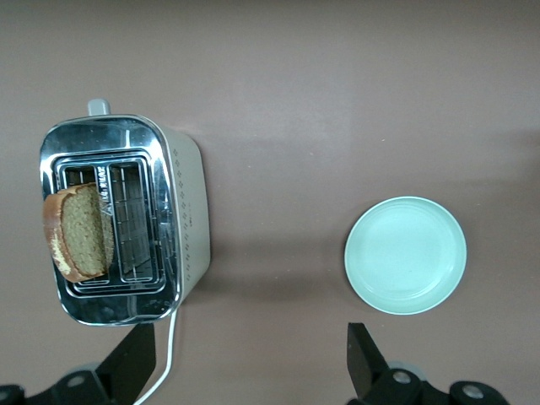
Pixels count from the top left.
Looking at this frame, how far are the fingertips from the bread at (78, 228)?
Approximately 28 centimeters.
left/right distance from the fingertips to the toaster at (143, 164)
Left by 13 centimeters.
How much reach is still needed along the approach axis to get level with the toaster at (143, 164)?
Approximately 21 centimeters.
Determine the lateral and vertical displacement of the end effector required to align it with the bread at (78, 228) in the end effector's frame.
Left by 20 centimeters and up by 2 centimeters.
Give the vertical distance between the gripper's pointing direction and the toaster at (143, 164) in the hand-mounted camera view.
Up by 9 centimeters.
